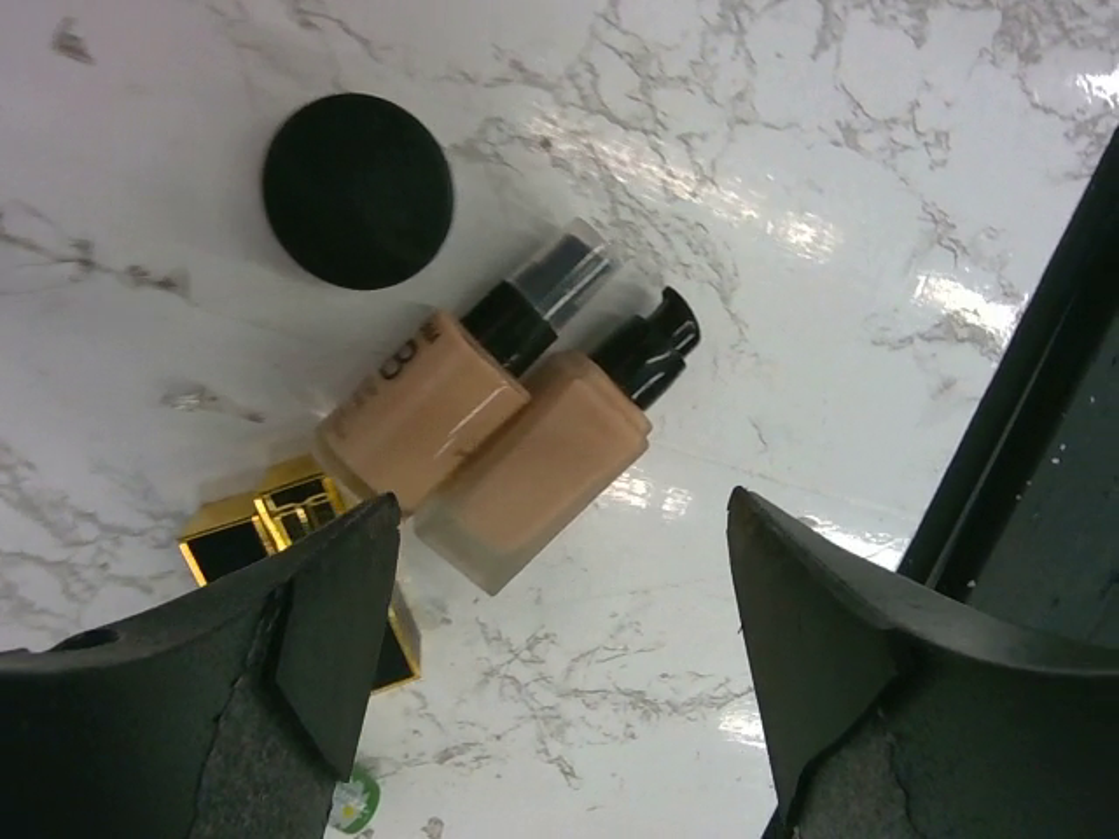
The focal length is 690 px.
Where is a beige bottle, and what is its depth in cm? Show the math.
Pixel: (584, 427)
Endpoints: (445, 554), (689, 310)
Span in the image = sqrt((689 - 445)**2 + (554 - 310)**2) = 345 px
Real span ~ 9.8 cm
Depth = focal length * real span / span in the image = 690 * 9.8 / 345 = 19.6 cm
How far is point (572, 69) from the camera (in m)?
0.19
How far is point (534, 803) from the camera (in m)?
0.26
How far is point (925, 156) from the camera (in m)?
0.22
